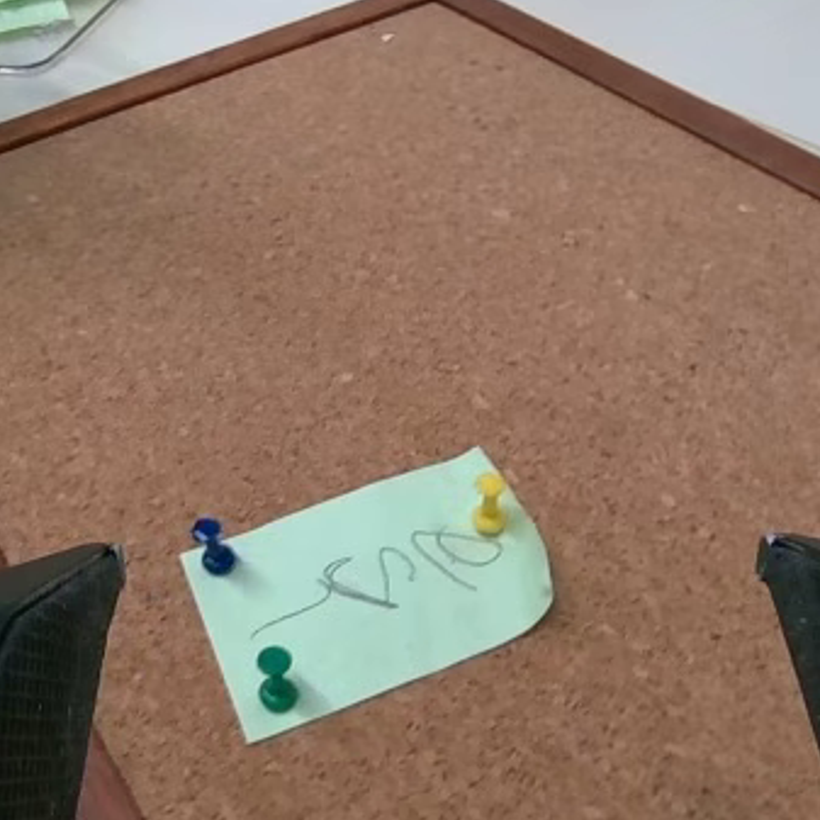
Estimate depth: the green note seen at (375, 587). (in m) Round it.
0.21 m

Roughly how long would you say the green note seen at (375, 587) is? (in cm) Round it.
7 cm

